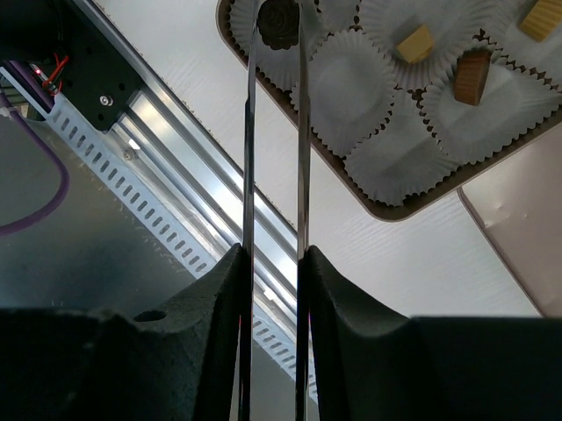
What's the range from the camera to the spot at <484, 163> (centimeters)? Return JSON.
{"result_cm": 21.5}
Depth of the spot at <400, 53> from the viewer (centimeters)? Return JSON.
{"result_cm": 21.8}
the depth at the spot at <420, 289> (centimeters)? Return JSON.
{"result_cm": 30.9}
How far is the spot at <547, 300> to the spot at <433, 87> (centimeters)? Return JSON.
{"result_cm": 20.5}
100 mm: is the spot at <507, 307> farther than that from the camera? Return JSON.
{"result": true}
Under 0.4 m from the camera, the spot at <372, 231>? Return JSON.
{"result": true}
